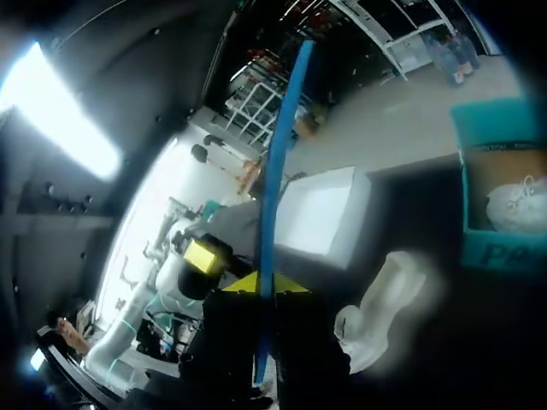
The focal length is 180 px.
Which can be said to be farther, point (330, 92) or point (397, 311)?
point (330, 92)

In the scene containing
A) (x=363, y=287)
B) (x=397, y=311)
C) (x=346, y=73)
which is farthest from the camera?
(x=346, y=73)

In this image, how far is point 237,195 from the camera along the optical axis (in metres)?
4.848

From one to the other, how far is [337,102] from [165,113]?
13.878 ft

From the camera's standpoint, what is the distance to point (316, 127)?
3.106m

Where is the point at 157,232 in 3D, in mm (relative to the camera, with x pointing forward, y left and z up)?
(1379, 978, -237)

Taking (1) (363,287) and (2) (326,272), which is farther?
(2) (326,272)

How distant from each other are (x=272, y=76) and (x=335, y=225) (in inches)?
121.91

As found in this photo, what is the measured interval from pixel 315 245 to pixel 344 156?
74.87 inches

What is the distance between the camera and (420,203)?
33.8 centimetres

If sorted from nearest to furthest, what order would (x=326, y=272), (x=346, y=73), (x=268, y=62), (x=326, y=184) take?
(x=326, y=272)
(x=326, y=184)
(x=268, y=62)
(x=346, y=73)

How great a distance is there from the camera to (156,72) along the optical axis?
227.4cm

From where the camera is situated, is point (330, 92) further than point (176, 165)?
No

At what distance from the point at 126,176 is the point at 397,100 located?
18.695 ft

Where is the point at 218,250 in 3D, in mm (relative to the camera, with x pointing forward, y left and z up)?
(268, 77, -69)

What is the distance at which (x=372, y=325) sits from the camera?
23.1cm

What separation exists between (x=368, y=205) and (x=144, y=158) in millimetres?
5012

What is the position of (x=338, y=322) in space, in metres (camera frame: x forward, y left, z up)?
(0.239, -0.118, -0.194)

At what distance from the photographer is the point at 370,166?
5.159 ft

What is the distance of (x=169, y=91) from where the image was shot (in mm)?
3164

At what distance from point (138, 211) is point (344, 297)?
4.754 m

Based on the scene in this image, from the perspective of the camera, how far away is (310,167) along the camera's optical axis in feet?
8.576

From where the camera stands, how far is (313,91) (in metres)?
3.122
